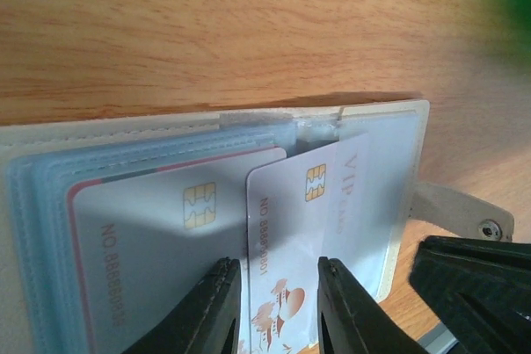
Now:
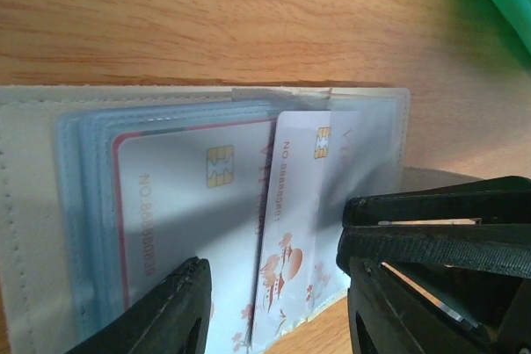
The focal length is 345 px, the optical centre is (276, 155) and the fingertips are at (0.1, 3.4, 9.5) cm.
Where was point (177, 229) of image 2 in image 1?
[149, 277]
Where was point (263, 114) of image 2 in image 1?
[251, 145]
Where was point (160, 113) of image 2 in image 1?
[128, 153]
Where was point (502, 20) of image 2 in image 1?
out of view
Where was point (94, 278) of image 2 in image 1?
[57, 331]
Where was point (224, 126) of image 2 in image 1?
[204, 162]
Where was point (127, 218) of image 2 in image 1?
[88, 271]
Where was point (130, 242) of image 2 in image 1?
[94, 294]
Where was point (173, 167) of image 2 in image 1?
[142, 213]
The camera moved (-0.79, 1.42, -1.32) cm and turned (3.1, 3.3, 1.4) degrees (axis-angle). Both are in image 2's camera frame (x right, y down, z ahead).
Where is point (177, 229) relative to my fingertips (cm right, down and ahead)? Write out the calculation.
Match in image 1: (149, 277)
Lens distortion: small
Corrected for the turn = (149, 277) rotated by (-3.1, -3.3, -1.4) degrees = (126, 305)
Shift in y = 305 − 229 = 76 px
Pixels from centre = 305 − 155 = 150 px
Depth = (focal length × move down − pixels from centre × move ahead) ÷ shift = (345 × 1.42 − 150 × (-1.32)) ÷ 76 = (489.9 − (-198)) ÷ 76 = 687.9 ÷ 76 = 9.1 cm
Right of the camera = (x − centre x) × depth ÷ focal length = (177 − 276) × 9.1 ÷ 345 = -2.6 cm
Down from the camera = (y − centre y) × depth ÷ focal length = (229 − 155) × 9.1 ÷ 345 = 2.0 cm
Offset = (right, down, depth) − fingertips = (-2.6, 2.0, 9.1) − (0.1, 3.4, 9.5) = (-2.7, -1.4, -0.4) cm
Is that point where the fingertips would close? maybe
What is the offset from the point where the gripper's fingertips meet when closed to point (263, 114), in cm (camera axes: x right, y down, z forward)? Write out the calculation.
Match in image 1: (251, 145)
Lens distortion: small
Corrected for the turn = (251, 145) rotated by (-3.1, -3.3, -1.4) degrees = (231, 165)
Shift in y = 165 − 114 = 51 px
Pixels from centre = 165 − 155 = 10 px
Depth = (focal length × move down − pixels from centre × move ahead) ÷ shift = (345 × 1.42 − 10 × (-1.32)) ÷ 51 = (489.9 − (-13.2)) ÷ 51 = 503.1 ÷ 51 = 9.9 cm
Right of the camera = (x − centre x) × depth ÷ focal length = (263 − 276) × 9.9 ÷ 345 = -0.4 cm
Down from the camera = (y − centre y) × depth ÷ focal length = (114 − 155) × 9.9 ÷ 345 = -1.2 cm
Offset = (right, down, depth) − fingertips = (-0.4, -1.2, 9.9) − (0.1, 3.4, 9.5) = (-0.5, -4.6, 0.4) cm
Is that point where the fingertips would close? no
